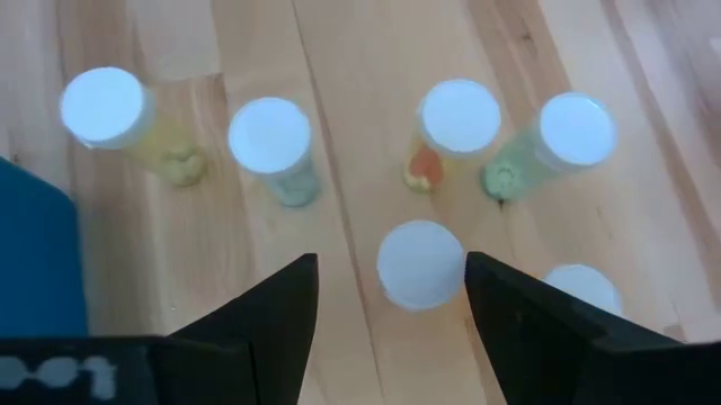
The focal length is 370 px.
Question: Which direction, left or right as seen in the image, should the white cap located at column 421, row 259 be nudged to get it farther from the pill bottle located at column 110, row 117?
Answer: right

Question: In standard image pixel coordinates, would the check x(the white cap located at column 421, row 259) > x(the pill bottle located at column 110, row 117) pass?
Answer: yes

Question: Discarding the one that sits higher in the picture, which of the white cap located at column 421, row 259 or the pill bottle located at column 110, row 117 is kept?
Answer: the white cap

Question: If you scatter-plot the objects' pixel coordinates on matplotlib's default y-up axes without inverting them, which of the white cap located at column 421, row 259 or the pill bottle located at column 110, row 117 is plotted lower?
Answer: the pill bottle

